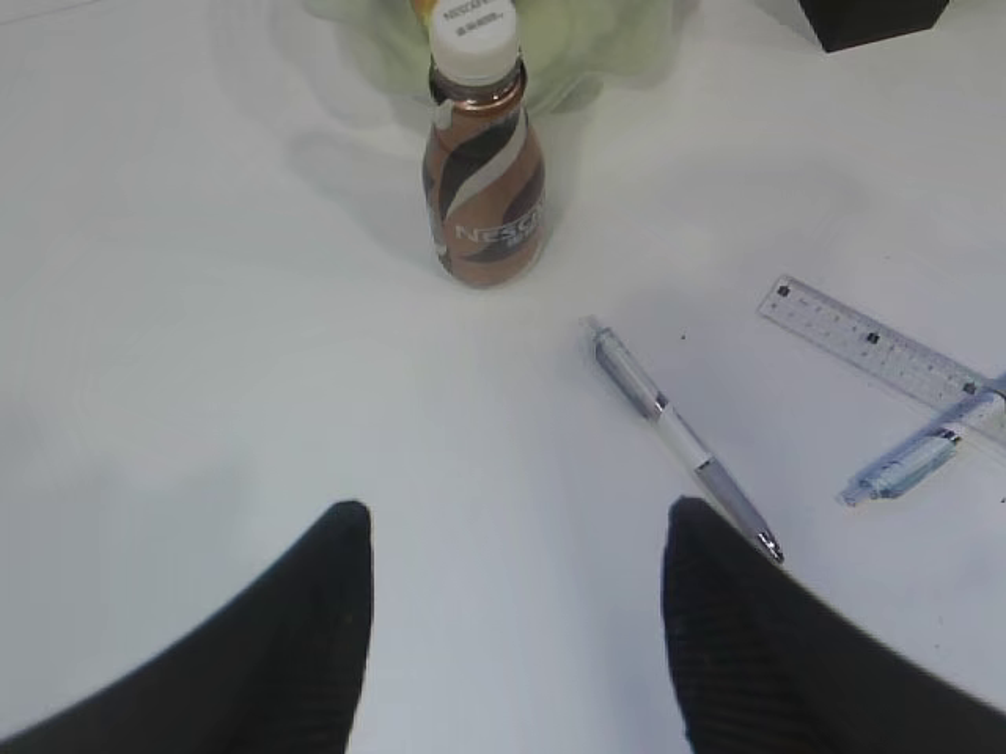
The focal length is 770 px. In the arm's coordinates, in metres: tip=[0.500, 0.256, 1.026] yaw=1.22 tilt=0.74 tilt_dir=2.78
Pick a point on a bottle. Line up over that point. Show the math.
Bottle: pixel (483, 165)
Where the gripper would land: (507, 620)
Gap right in the image ≈ -0.011 m
Gap up in the image ≈ 0.173 m
Image right, in the arm's axes = (cos(yaw), sin(yaw)) = (cos(1.22), sin(1.22)) = (0.344, 0.939)
Image up, in the arm's axes = (-sin(yaw), cos(yaw)) = (-0.939, 0.344)
Move = gap right × image right + gap up × image up = -0.011 × (0.344, 0.939) + 0.173 × (-0.939, 0.344) = (-0.166, 0.049) m
Goal = tip + move = (0.500, 0.256) + (-0.166, 0.049) = (0.334, 0.305) m
Distance to move = √((-0.166)² + 0.049²) = 0.173 m
Already lined up (within 0.02 m)? 0.173 ≥ 0.02, so no
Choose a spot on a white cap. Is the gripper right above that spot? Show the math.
White cap: pixel (473, 32)
Where the gripper would land: (507, 620)
Gap right in the image ≈ -0.013 m
Gap up in the image ≈ 0.187 m
Image right, in the arm's axes = (cos(yaw), sin(yaw)) = (cos(1.22), sin(1.22)) = (0.344, 0.939)
Image up, in the arm's axes = (-sin(yaw), cos(yaw)) = (-0.939, 0.344)
Move = gap right × image right + gap up × image up = -0.013 × (0.344, 0.939) + 0.187 × (-0.939, 0.344) = (-0.180, 0.052) m
Goal = tip + move = (0.500, 0.256) + (-0.180, 0.052) = (0.320, 0.308) m
Distance to move = √((-0.180)² + 0.052²) = 0.187 m
Lined up (within 0.02 m)? 0.187 ≥ 0.02, so no
